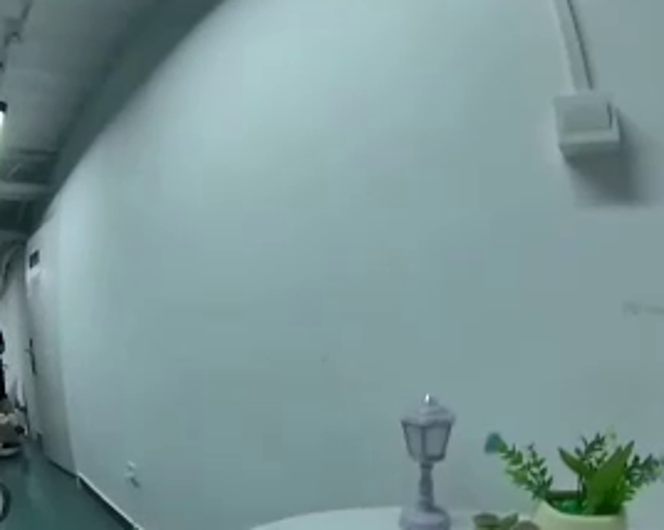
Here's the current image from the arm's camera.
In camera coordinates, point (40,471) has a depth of 2386mm.
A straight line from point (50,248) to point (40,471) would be 1876mm long.
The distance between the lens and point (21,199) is 3081mm.
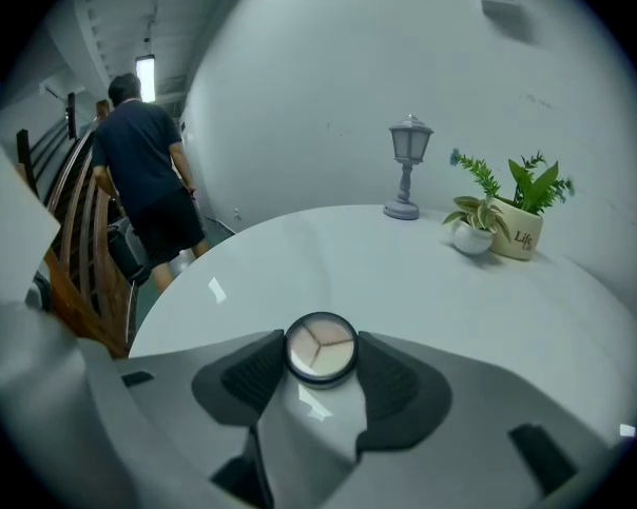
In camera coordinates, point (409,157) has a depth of 228mm.
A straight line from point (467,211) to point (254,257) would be 294mm long.
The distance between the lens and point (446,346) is 93mm.
